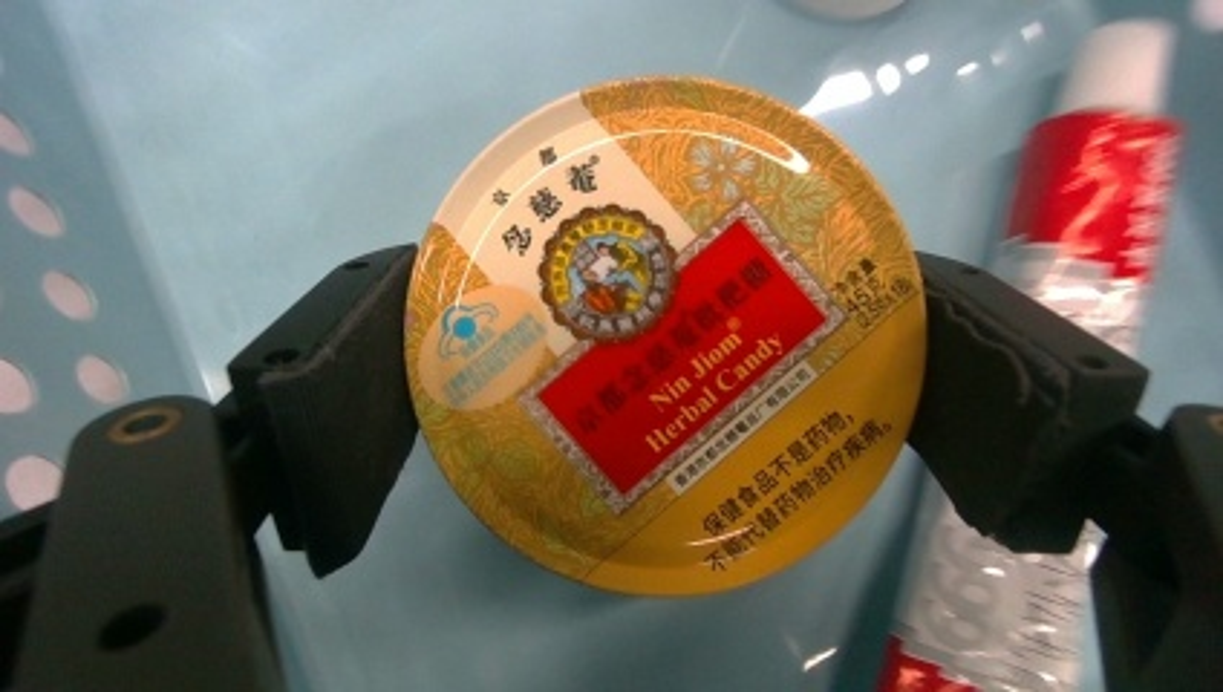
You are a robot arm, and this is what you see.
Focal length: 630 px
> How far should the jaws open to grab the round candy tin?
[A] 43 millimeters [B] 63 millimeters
[B]
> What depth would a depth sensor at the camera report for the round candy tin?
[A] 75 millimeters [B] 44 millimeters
[A]
